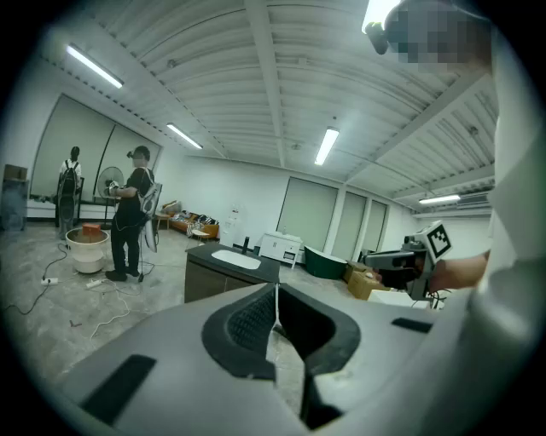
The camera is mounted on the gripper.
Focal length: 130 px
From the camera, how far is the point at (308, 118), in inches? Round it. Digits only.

68

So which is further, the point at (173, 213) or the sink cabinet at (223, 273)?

point at (173, 213)

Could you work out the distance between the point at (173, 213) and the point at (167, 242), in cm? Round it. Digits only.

159

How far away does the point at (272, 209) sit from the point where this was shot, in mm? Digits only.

3800

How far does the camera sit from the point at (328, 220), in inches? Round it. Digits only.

145

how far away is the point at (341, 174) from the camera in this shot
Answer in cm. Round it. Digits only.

337

